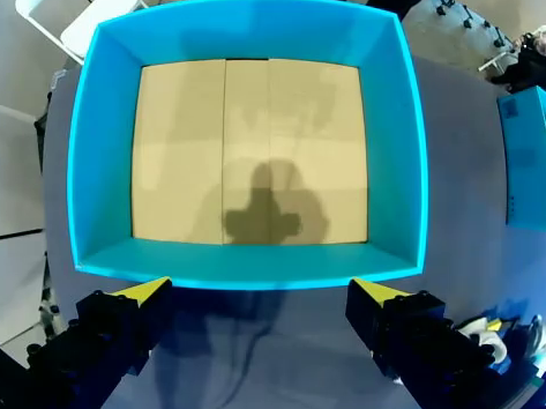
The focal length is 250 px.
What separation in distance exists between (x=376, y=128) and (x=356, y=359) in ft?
1.305

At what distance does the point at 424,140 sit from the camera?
209mm

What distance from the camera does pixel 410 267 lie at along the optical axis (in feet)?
0.713

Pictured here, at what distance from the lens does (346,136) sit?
341mm

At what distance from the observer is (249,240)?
343 mm

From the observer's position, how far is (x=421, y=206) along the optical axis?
0.696 feet

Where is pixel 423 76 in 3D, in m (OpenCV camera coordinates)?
(0.284, -0.231, 0.347)

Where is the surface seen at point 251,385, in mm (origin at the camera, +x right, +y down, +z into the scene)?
(-36, 337, 362)

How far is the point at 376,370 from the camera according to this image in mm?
375

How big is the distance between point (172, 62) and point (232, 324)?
42.7 centimetres

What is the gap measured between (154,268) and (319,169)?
0.819 ft

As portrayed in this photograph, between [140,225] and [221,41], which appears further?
[140,225]

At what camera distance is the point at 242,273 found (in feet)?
0.752

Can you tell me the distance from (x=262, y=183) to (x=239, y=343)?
0.264 m

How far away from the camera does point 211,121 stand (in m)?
0.328

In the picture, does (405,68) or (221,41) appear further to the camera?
(221,41)

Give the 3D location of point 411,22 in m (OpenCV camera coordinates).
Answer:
(0.952, -1.185, 1.091)

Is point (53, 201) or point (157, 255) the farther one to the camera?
point (53, 201)

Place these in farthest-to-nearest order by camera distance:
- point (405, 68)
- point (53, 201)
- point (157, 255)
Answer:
point (53, 201)
point (157, 255)
point (405, 68)

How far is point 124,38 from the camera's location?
8.88 inches

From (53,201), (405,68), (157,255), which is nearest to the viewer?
(405,68)

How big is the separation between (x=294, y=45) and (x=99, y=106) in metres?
0.273

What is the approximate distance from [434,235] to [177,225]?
427 millimetres
